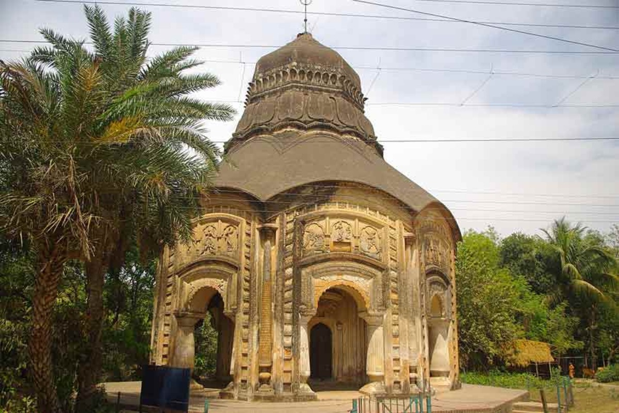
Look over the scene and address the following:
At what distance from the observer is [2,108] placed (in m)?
11.0

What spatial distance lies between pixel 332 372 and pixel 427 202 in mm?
7597

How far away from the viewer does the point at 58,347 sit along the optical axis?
41.4ft

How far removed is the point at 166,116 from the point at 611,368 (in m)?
30.2

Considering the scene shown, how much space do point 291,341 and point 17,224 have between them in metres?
8.94

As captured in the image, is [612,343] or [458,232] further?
[612,343]

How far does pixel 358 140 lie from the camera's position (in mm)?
22922

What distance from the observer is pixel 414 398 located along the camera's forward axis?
12781 mm

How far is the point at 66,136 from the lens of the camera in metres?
11.2

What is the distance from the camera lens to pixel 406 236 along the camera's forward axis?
19281 millimetres

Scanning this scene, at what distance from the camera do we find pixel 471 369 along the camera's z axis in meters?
31.0

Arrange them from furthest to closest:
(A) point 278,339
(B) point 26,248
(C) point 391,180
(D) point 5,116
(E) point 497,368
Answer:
1. (E) point 497,368
2. (C) point 391,180
3. (A) point 278,339
4. (B) point 26,248
5. (D) point 5,116

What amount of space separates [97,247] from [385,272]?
942 cm

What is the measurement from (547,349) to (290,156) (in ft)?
70.3

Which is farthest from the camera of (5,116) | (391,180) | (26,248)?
(391,180)

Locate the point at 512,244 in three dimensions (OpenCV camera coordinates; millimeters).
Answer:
(16427, 3102, 43875)

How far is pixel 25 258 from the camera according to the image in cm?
1539

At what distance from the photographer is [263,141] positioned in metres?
22.0

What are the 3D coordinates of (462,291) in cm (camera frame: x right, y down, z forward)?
(873, 484, 3102)

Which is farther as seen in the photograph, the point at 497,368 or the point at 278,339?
the point at 497,368

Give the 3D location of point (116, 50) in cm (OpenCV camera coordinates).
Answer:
(-479, -388, 1350)

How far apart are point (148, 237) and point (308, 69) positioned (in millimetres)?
12982
